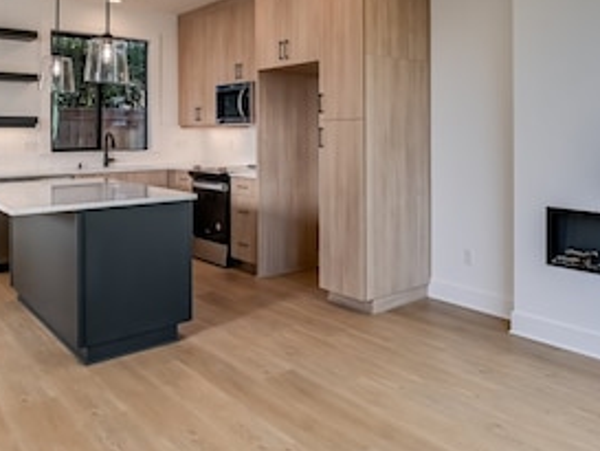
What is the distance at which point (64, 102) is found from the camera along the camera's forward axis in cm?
679

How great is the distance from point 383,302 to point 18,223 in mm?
2890

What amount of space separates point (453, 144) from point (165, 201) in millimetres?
2024

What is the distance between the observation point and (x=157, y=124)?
287 inches

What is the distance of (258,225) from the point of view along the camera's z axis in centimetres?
539

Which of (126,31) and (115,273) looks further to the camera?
(126,31)

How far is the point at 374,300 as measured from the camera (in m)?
4.23

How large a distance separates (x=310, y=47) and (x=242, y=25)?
1917 millimetres

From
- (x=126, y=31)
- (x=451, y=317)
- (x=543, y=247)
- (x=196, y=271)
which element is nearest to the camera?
(x=543, y=247)

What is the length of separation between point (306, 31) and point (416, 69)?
3.00 feet

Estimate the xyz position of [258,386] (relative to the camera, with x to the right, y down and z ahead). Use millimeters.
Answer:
(-172, 797, 3244)

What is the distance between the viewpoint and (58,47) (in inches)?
263

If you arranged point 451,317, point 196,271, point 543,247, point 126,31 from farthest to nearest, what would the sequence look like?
point 126,31, point 196,271, point 451,317, point 543,247

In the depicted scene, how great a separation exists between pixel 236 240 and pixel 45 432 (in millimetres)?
2920

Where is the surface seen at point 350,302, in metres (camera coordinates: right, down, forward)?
(0.41, 0.54, 4.39)

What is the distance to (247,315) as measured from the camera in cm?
438

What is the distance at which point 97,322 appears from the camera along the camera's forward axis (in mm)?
3716

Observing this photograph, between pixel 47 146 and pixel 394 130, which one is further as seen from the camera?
pixel 47 146

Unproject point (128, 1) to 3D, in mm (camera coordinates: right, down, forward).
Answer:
(-1802, -2465, 6494)

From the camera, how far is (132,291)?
3809 millimetres

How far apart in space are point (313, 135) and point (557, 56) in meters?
2.74

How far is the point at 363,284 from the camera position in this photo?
13.8 feet
